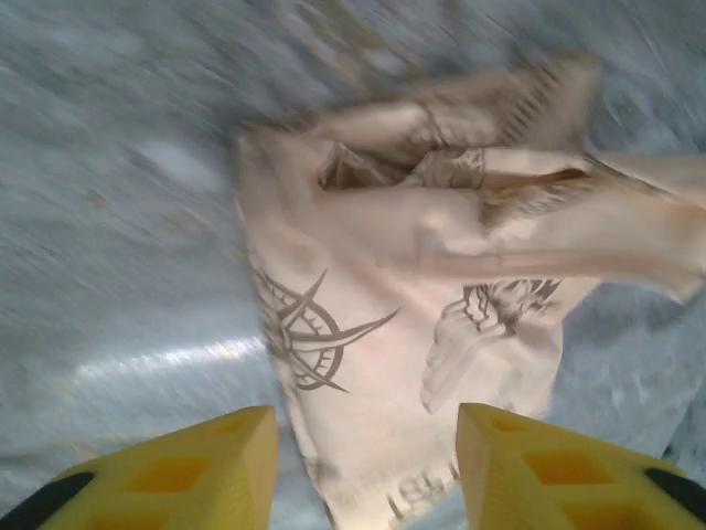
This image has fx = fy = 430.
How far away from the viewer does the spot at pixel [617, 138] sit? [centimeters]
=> About 28.9cm.
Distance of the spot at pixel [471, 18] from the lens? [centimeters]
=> About 20.2cm.
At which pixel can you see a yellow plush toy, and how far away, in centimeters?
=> Yellow plush toy not found.
